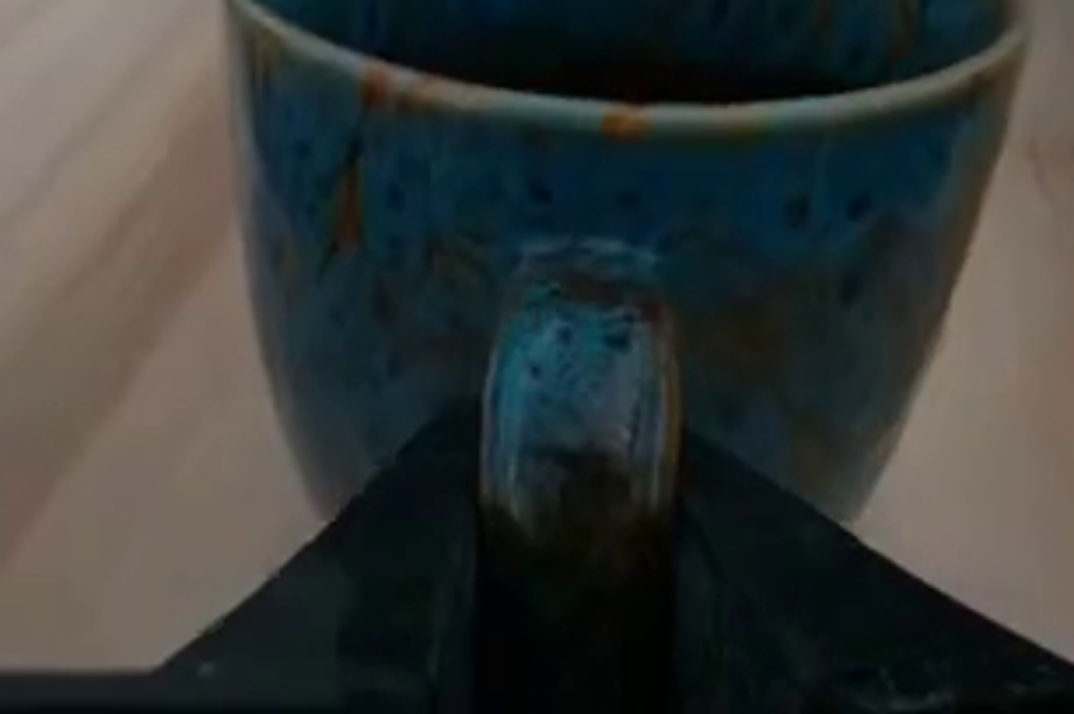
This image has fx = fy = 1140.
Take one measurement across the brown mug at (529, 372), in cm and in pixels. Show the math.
Physical span ~ 7.6 cm
Edge pixels: (271, 372), (918, 372)
Span in the image = 918 - 271 = 647 px
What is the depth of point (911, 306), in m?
0.125
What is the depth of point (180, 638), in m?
0.201
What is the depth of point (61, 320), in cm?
24.6
